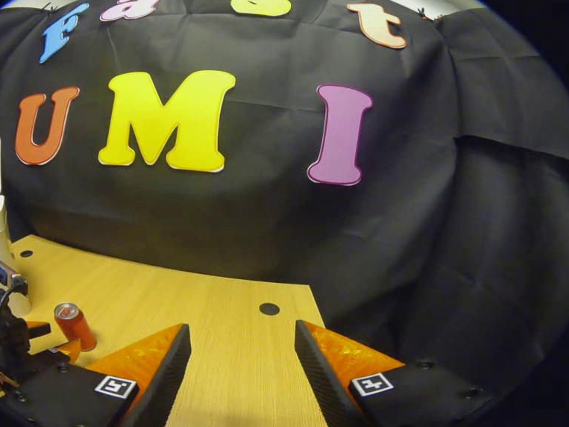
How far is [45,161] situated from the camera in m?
0.44

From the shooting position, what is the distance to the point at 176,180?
54.9cm

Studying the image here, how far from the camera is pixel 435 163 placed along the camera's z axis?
60.9 cm

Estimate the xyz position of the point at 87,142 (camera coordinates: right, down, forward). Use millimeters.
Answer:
(-539, -239, 470)

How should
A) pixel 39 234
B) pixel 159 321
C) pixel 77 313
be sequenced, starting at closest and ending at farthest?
pixel 77 313
pixel 159 321
pixel 39 234

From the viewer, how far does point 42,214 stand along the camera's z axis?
1.583 ft

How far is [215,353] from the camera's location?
15.47 inches

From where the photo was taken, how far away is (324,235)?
2.133 ft

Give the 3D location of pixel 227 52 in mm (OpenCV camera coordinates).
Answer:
(-126, -485, 480)

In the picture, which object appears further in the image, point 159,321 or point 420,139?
point 420,139

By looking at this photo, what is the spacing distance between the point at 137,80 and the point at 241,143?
1.209ft

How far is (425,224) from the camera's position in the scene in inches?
25.38

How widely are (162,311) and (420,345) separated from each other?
76.8cm

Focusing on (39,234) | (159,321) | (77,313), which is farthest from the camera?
(39,234)

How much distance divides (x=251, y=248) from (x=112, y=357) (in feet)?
1.88

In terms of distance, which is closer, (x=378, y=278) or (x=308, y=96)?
(x=308, y=96)

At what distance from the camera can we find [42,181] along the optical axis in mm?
454

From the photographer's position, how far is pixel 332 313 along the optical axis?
73.8 centimetres

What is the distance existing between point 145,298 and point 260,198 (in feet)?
1.39

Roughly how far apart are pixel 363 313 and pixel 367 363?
76.1cm

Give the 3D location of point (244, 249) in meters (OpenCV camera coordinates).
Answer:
(-0.110, 0.114, 0.647)

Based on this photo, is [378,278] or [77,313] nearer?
[77,313]

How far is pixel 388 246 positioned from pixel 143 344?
692 millimetres
